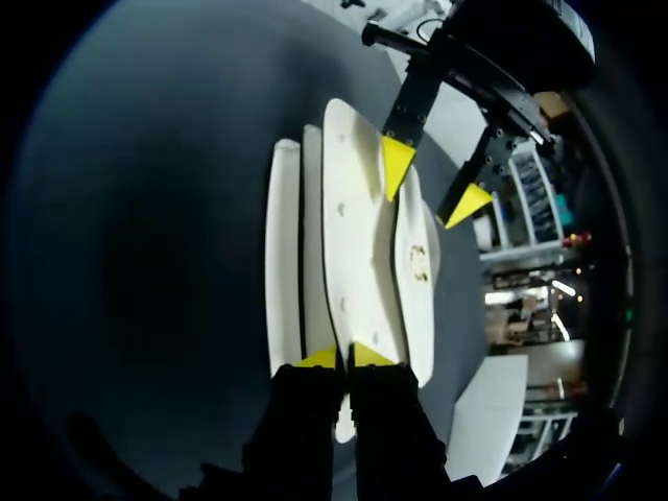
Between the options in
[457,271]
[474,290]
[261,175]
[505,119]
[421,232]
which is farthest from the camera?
[474,290]

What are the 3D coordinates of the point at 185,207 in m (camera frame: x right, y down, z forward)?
(-0.094, -0.031, 0.104)

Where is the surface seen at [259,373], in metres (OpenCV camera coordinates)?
(-0.054, 0.071, 0.120)

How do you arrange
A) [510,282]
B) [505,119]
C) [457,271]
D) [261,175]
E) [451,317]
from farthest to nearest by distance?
[510,282] → [457,271] → [451,317] → [261,175] → [505,119]

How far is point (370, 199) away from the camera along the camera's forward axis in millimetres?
130

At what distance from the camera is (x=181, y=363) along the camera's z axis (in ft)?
0.288

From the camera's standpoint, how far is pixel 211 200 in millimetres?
116

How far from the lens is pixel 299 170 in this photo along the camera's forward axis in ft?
0.509

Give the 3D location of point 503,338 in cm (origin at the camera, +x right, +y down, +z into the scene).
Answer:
(283.2, 140.4, 304.2)

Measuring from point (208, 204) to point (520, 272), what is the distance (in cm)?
266.4

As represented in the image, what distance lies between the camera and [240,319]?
119 mm

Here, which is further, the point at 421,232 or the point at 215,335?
the point at 421,232

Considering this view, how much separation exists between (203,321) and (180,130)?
12.6cm

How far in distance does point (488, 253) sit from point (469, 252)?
76.20 inches

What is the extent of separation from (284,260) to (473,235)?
57.4cm

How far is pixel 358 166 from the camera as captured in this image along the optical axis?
12.5 centimetres

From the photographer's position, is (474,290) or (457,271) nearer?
(457,271)

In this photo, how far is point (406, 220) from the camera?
0.150 meters

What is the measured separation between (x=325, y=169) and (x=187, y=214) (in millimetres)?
84

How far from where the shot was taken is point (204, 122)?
0.367 ft

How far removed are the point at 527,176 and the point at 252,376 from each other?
2.892 m

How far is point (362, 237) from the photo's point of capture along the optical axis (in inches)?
4.76

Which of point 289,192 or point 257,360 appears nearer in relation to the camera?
point 257,360
